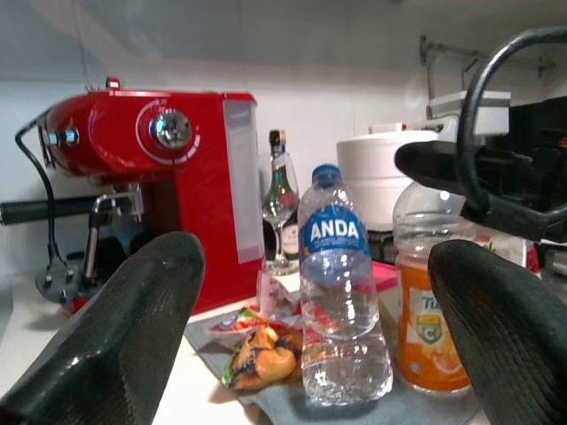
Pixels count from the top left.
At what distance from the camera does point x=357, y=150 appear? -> Estimated at 62.9 cm.
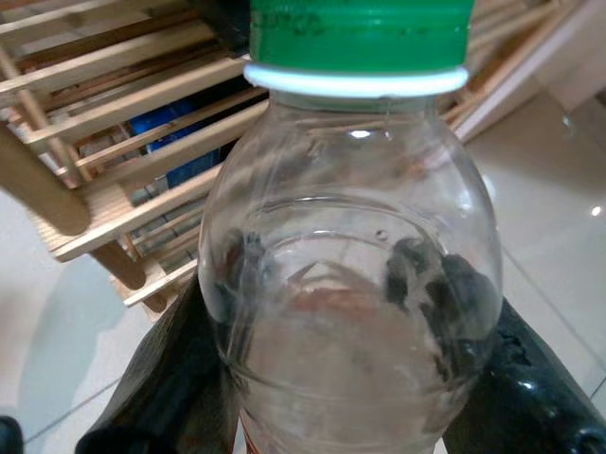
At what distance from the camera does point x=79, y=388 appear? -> Estimated at 59.8 cm.
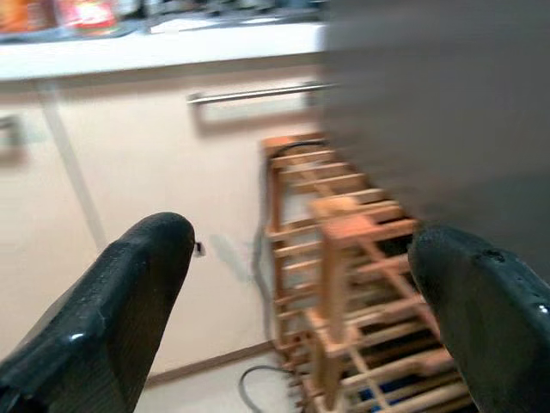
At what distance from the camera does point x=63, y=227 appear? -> Estimated at 54.4 cm.
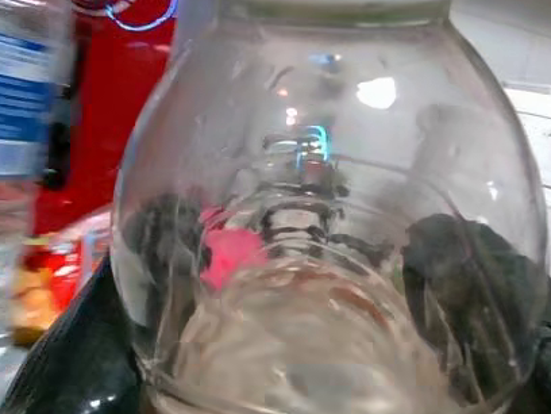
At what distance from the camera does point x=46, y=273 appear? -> Estimated at 28.8 cm.
